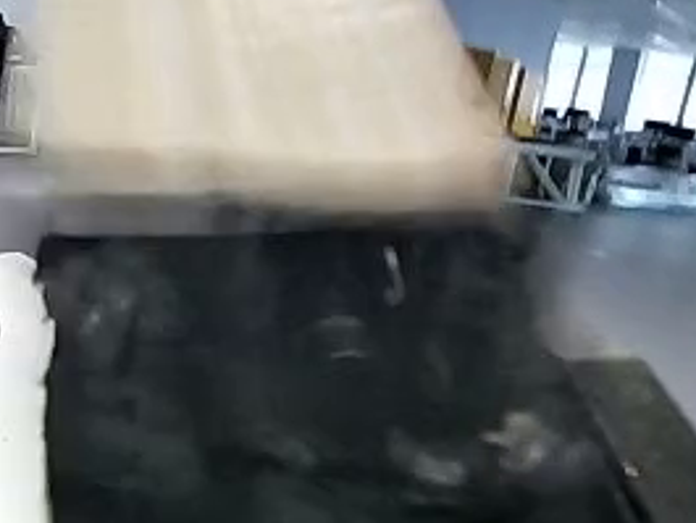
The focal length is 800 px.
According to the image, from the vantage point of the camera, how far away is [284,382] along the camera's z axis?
0.225 ft

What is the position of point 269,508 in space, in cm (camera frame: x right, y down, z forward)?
(-0.6, 2.0, 6.4)

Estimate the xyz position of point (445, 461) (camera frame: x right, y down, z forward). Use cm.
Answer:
(0.8, 1.6, 6.7)

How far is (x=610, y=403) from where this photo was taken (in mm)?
74

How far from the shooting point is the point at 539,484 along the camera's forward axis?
67 mm

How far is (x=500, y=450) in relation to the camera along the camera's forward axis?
0.068 meters

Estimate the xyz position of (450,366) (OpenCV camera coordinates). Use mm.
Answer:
(8, 9, 71)

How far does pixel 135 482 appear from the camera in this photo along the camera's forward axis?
0.208 feet

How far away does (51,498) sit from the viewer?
0.202 feet

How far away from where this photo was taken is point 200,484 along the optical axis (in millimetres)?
64

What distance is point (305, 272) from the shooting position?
75 mm

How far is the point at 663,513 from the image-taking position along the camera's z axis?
0.211ft
